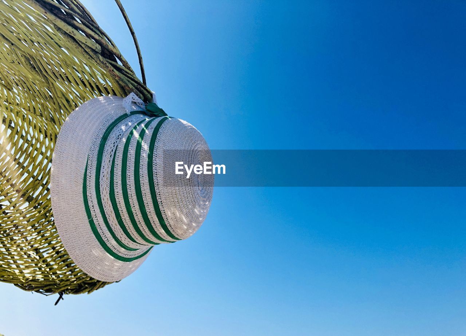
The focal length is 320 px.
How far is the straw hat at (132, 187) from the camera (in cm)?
48.4
